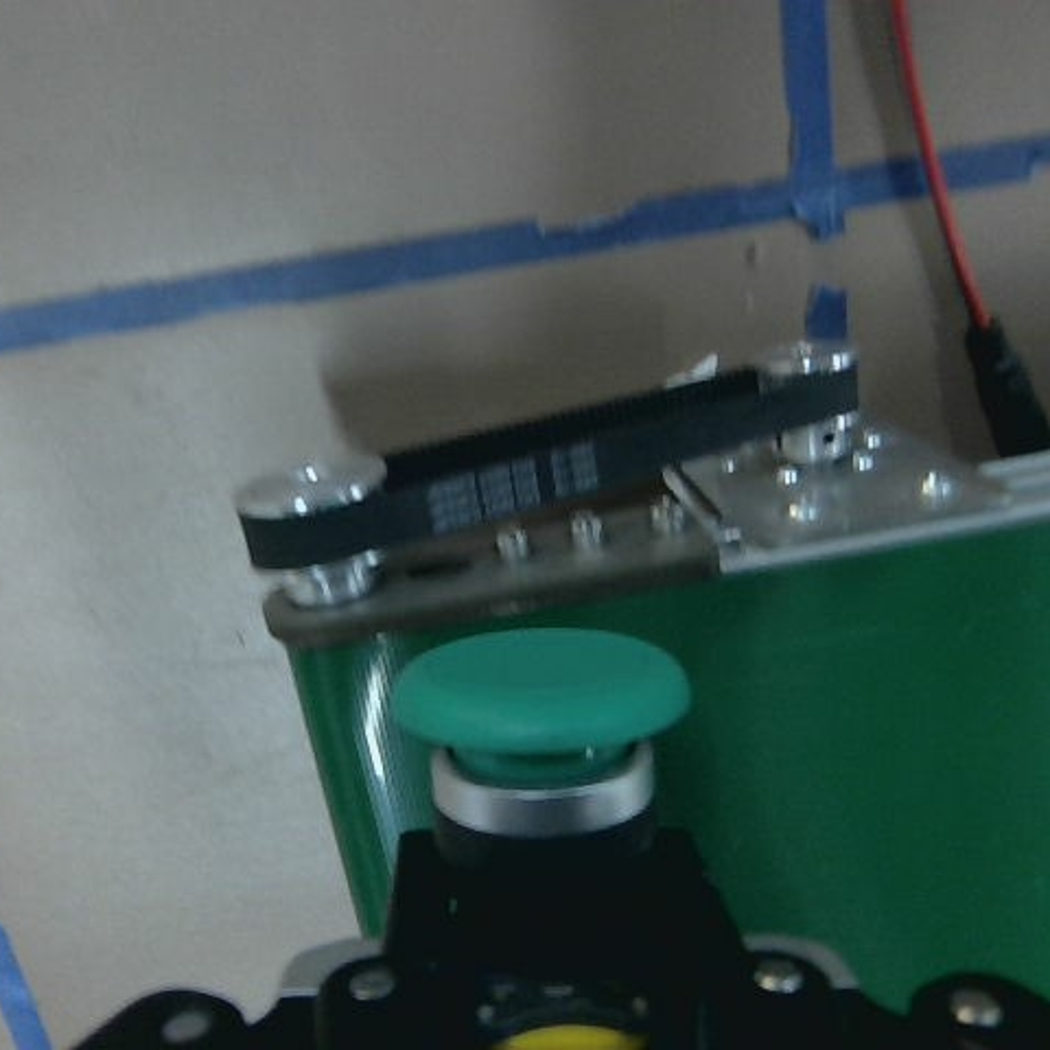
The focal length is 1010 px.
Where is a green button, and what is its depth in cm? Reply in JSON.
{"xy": [547, 705], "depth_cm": 13.9}
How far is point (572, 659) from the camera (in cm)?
15.3
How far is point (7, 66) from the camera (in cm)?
20.9
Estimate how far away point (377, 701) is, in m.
0.183
